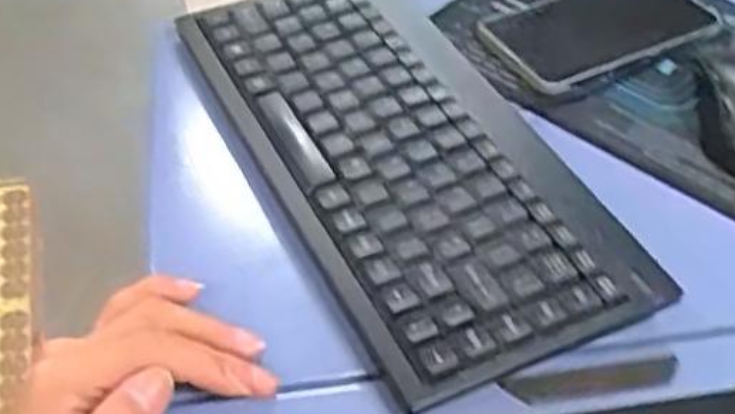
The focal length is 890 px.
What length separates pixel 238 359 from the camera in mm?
388

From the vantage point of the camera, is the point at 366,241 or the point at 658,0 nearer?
the point at 366,241

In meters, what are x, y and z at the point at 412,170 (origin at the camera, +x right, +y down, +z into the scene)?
(0.023, -0.019, 0.463)

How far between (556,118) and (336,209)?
0.581ft

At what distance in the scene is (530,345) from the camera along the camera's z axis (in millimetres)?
402

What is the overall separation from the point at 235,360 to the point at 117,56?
745mm

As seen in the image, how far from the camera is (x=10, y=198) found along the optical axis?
2.635ft

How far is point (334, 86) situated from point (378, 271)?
0.430 ft

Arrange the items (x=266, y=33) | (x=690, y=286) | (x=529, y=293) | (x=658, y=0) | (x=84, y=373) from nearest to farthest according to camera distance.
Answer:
(x=84, y=373), (x=529, y=293), (x=690, y=286), (x=266, y=33), (x=658, y=0)

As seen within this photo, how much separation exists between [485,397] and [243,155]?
0.180m

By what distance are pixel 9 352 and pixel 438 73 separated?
42.7 centimetres

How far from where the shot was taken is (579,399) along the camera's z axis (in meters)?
0.412

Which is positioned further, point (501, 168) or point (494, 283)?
point (501, 168)

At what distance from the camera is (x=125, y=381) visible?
355 millimetres

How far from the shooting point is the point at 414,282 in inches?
16.43

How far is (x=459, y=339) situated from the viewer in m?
0.398

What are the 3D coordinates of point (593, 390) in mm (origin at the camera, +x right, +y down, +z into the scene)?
(101, 82, 416)

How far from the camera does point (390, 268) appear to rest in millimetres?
421

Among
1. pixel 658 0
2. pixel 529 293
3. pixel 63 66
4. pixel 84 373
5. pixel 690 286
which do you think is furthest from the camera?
pixel 63 66

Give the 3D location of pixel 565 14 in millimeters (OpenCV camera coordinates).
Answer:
(134, -131, 610)

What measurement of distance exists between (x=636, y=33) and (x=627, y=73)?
0.035 m

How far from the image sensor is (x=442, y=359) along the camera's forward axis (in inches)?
15.45

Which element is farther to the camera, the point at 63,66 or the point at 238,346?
the point at 63,66
